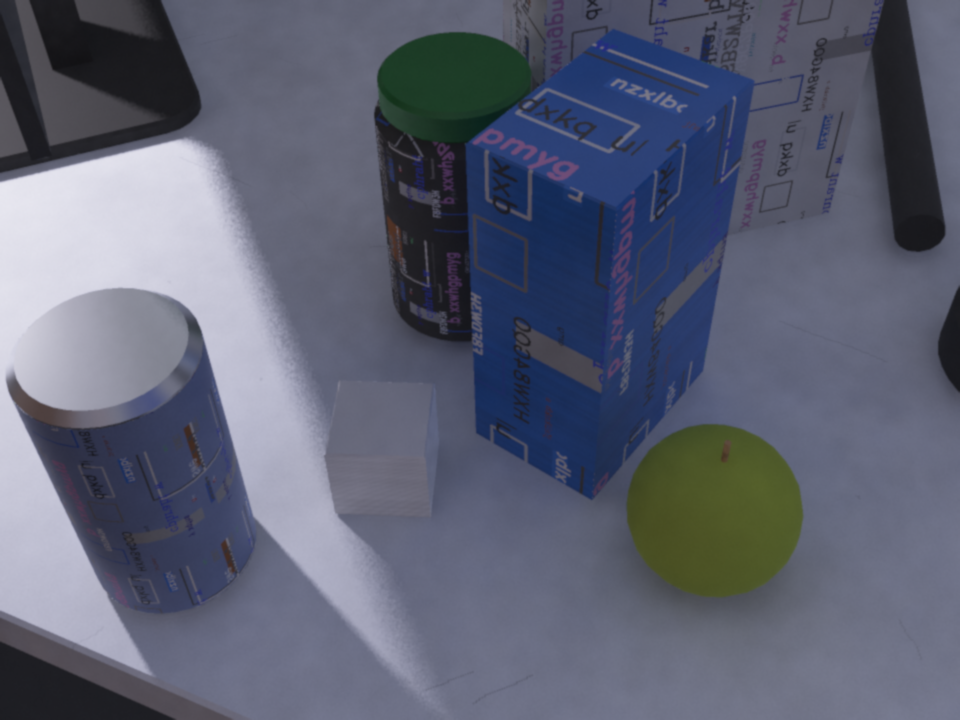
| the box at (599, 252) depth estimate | 39.1 cm |
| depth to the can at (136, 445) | 37.9 cm |
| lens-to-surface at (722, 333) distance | 55.7 cm |
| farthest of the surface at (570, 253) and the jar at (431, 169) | the jar at (431, 169) |
